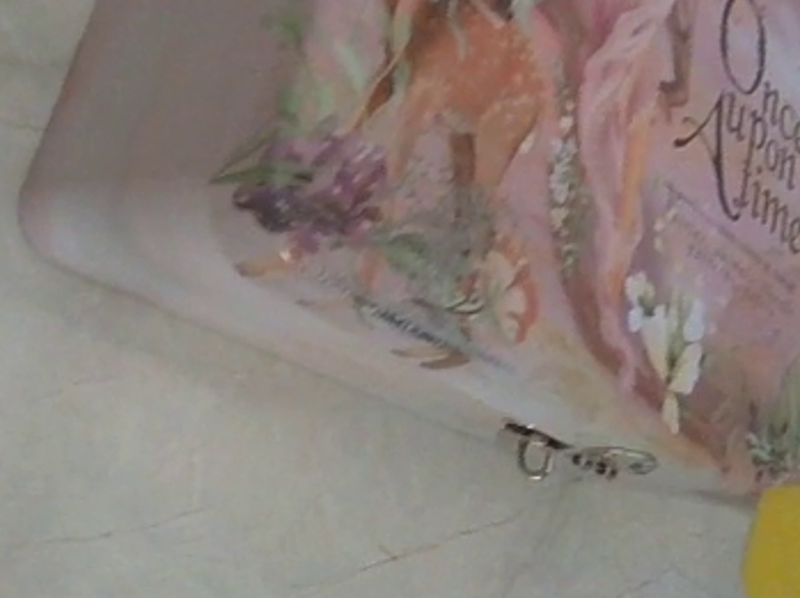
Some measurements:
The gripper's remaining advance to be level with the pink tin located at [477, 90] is 79 mm.
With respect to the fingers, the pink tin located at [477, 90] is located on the right.
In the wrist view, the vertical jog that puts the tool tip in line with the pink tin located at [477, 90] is 21 mm up.
